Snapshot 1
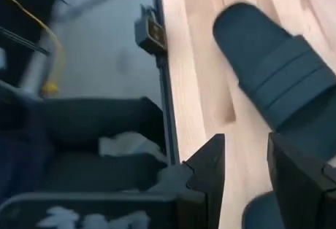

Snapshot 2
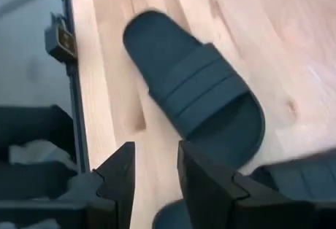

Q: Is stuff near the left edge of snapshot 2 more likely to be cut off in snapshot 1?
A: no
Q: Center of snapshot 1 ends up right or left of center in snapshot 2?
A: left
